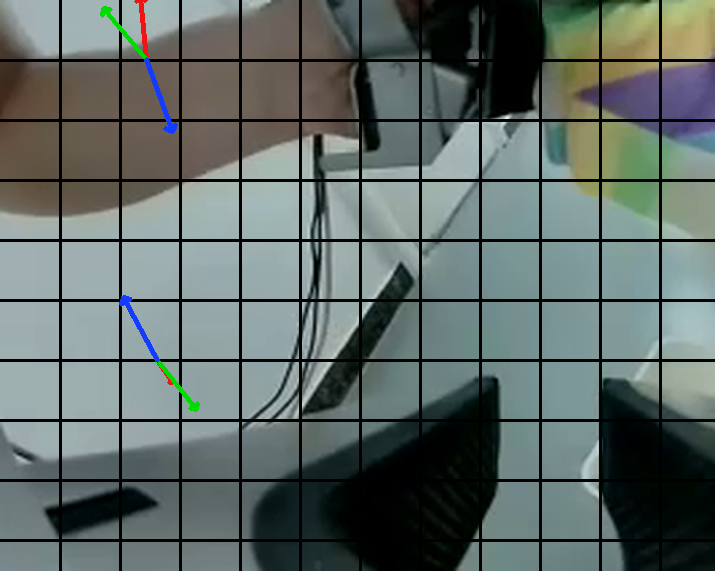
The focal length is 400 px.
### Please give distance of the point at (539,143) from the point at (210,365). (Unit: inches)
66.1 inches.

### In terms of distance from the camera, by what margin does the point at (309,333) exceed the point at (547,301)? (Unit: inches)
9.6 inches.

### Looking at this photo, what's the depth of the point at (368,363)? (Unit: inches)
50.8 inches.

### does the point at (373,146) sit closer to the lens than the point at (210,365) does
Yes.

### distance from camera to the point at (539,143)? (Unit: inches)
70.1 inches.

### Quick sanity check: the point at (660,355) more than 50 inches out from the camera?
No.

